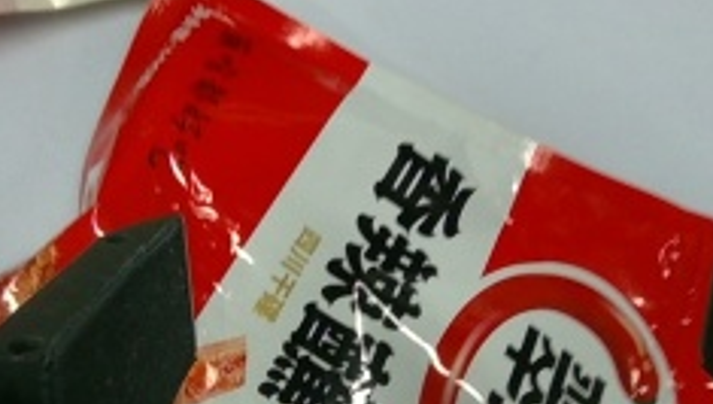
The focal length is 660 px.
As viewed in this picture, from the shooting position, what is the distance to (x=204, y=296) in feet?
0.508

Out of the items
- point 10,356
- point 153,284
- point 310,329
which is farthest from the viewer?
point 310,329

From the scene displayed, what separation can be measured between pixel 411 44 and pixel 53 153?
0.376ft

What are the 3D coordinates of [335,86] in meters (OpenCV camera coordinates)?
(-0.006, -0.034, 0.194)

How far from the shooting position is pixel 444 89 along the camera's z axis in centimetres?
21.2

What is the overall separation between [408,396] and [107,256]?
0.097m

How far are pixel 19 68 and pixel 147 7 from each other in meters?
0.042

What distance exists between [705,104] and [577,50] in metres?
0.047

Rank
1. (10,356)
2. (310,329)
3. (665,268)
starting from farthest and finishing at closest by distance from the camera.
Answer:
(665,268) → (310,329) → (10,356)

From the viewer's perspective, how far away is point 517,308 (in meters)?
0.173

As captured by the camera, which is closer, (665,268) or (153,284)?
(153,284)

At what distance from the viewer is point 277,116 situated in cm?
17.8

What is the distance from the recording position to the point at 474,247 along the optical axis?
0.601 feet

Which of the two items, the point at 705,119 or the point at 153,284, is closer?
the point at 153,284

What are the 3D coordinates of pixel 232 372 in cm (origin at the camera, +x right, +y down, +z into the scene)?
(-2.8, 3.9, 15.1)

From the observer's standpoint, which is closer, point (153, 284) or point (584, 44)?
point (153, 284)

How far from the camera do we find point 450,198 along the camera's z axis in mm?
186

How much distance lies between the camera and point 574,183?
19.7cm

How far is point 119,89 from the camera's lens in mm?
187

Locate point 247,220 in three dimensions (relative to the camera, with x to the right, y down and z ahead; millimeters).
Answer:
(-27, 5, 165)

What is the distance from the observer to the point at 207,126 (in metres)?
0.170

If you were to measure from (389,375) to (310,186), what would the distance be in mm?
52

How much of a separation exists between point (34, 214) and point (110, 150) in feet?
0.116
